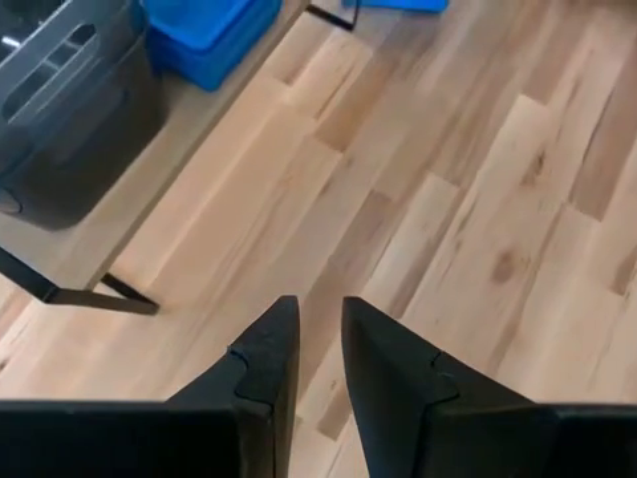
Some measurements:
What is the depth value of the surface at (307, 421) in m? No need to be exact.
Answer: approx. 0.38 m
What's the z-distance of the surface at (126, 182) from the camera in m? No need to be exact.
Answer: approx. 0.28 m
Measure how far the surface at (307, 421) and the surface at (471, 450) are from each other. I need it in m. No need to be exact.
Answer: approx. 0.36 m
